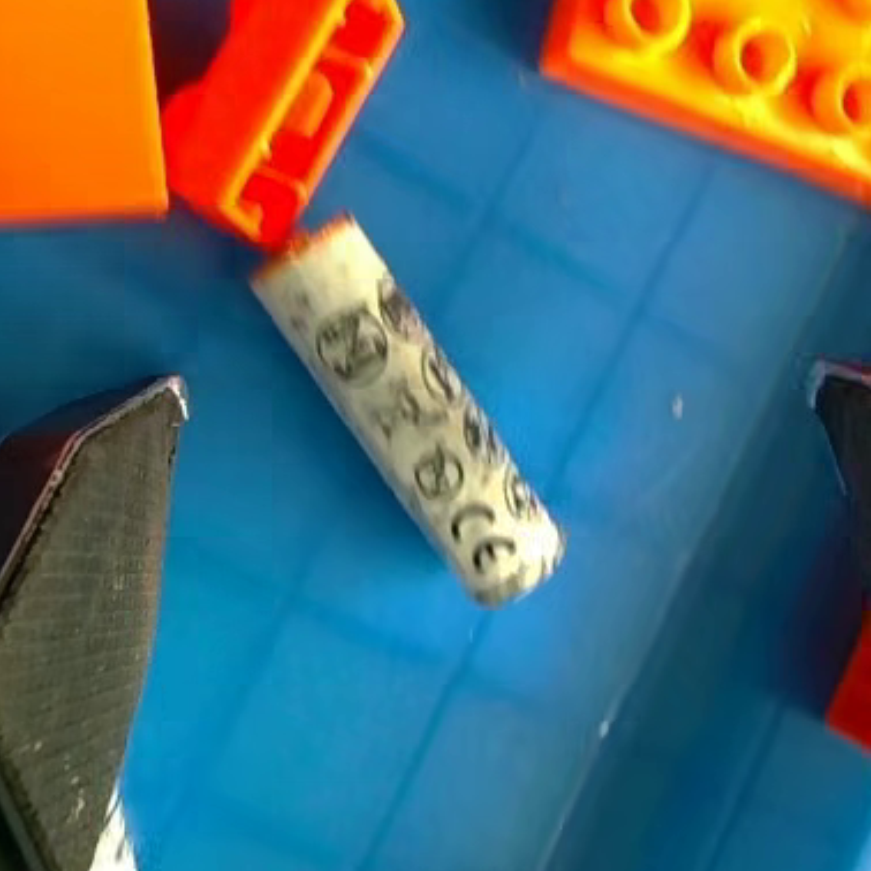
Q: Before I do anything, I need to know how wide the battery at <330, 293> is. Report lengths in cm.
A: 1.2 cm
Q: Compute the real length of the battery at <330, 293>. Report lengths in cm.
A: 4.6 cm
